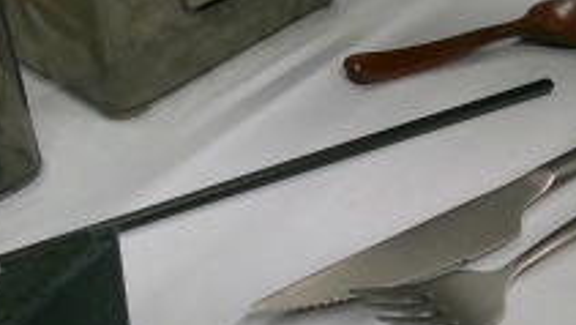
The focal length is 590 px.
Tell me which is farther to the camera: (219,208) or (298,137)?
(298,137)

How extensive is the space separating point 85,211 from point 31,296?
13.5 cm

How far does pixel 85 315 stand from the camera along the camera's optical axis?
0.251ft

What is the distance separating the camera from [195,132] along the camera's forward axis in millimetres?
232

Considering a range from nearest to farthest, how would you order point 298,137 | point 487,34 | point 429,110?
point 298,137, point 429,110, point 487,34

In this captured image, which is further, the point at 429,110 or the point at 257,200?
the point at 429,110

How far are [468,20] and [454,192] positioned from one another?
140 mm

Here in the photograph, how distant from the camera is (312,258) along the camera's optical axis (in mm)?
189

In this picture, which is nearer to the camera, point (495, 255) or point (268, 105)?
point (495, 255)

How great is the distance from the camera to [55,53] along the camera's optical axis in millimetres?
234

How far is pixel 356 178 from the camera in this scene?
0.22 meters

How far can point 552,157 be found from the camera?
0.775 ft

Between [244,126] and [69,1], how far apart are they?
2.86 inches

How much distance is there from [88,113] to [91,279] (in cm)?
17.0

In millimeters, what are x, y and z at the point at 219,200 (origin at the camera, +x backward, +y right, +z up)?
(-205, -23, -13)

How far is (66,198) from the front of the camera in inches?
7.96

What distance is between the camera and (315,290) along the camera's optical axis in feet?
0.57

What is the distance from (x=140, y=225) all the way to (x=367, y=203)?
0.08 m

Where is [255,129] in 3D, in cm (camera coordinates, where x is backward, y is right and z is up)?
(-23.5, -1.2, 1.2)

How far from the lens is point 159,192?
20.7cm

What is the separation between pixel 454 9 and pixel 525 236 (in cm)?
16.8

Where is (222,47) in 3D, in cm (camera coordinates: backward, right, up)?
(-26.1, -2.7, 4.8)

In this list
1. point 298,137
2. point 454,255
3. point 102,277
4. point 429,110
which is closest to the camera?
point 102,277
